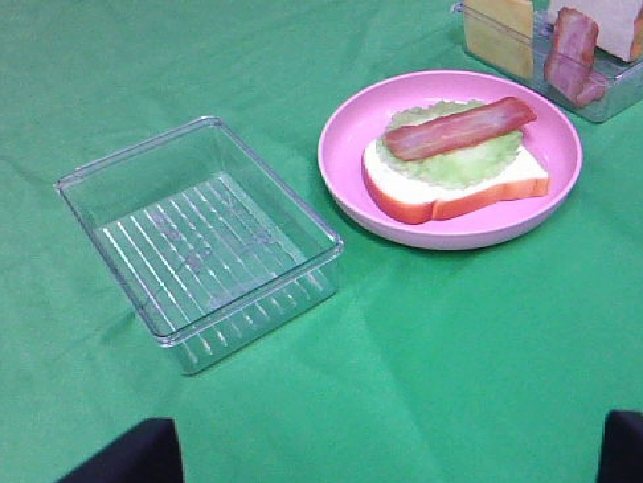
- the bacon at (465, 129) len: 5 inches.
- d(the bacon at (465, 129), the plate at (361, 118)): 4 inches.
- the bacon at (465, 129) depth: 21 inches.
